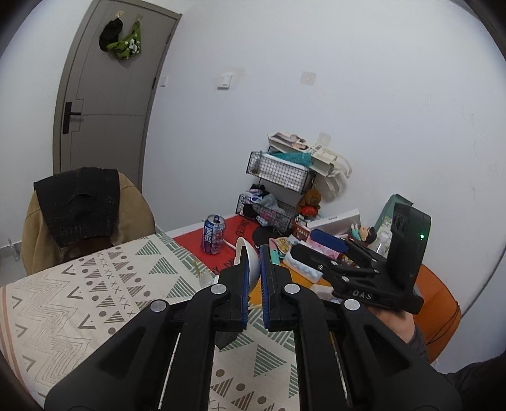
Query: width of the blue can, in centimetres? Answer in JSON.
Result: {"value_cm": 5.8}
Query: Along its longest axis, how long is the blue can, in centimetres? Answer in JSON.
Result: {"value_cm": 12.3}
